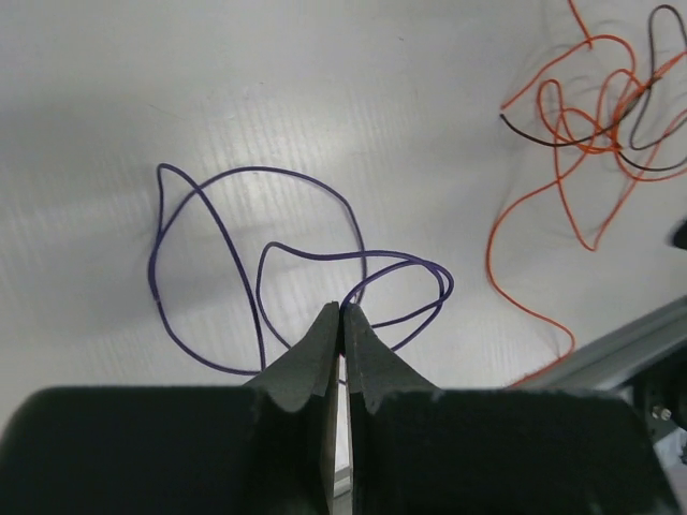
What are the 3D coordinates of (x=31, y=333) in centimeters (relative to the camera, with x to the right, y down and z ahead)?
(-12.9, 2.8, 17.1)

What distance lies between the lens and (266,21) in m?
0.184

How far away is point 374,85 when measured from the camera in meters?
0.209

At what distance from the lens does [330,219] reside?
8.42 inches

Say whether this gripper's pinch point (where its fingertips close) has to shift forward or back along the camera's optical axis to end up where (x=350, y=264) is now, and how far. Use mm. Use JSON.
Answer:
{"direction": "forward", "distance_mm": 74}

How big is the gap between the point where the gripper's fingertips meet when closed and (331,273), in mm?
72

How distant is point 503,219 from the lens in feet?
0.850

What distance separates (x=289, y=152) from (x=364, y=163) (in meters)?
0.040

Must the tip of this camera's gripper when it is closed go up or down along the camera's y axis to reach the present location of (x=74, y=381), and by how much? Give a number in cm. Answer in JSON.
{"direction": "down", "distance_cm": 3.3}

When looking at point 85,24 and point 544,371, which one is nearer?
point 85,24

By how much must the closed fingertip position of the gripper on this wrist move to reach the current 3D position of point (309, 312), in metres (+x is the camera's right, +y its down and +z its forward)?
(-0.017, 0.008, 0.070)

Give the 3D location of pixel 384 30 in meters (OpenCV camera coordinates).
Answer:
(0.019, -0.115, 0.206)

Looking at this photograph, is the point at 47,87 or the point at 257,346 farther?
the point at 257,346

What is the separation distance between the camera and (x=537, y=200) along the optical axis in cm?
26.7

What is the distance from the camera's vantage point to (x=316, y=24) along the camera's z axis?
19.3 centimetres

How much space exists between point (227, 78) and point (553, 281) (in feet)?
0.785

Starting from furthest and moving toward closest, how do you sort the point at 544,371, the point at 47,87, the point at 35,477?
the point at 544,371 > the point at 47,87 > the point at 35,477

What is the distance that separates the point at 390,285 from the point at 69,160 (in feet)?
0.528

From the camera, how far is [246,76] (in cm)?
18.5

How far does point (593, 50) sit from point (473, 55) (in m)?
0.094

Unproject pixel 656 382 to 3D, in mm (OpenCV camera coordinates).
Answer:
(265, 101, 354)

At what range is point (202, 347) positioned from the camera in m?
0.200

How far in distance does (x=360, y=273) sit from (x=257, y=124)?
90 mm

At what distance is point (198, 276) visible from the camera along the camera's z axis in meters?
0.193

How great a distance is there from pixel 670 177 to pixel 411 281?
0.736ft

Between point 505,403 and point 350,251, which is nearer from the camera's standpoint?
point 505,403

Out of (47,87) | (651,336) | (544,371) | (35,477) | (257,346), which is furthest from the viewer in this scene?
(651,336)
